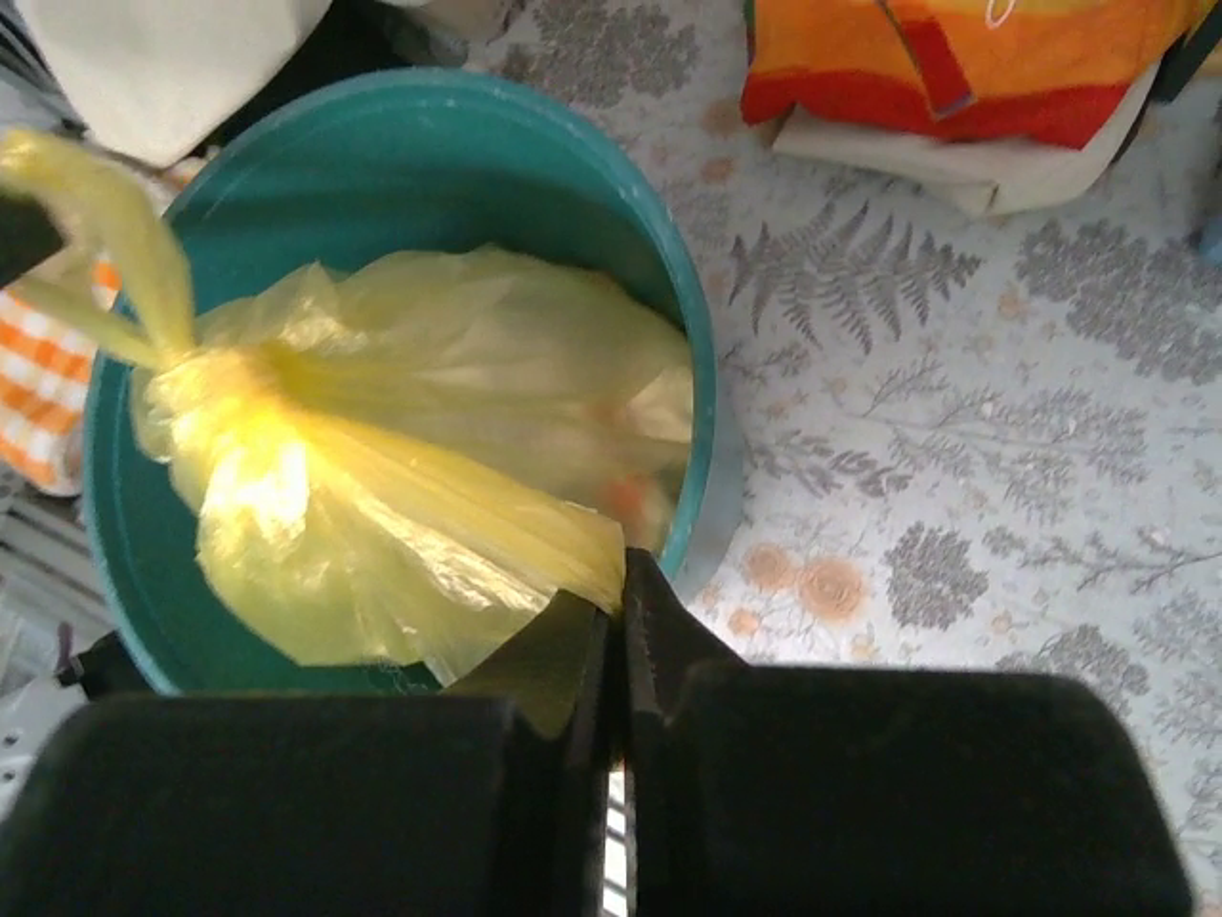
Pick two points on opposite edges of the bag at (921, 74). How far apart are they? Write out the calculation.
Real span ≈ 20.7 cm
Edge pixels: (749, 74), (1140, 74)
Span in the image = 1140 - 749 = 391 px
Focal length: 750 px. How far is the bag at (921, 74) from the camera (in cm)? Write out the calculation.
Distance from the camera = focal length × real span / span in the image = 750 × 20.7 / 391 = 39.7 cm
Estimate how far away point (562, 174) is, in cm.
28.2
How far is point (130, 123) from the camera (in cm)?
56.4
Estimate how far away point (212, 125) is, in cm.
54.9
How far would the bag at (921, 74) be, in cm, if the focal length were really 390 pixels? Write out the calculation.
Distance from the camera = focal length × real span / span in the image = 390 × 20.7 / 391 = 20.6 cm
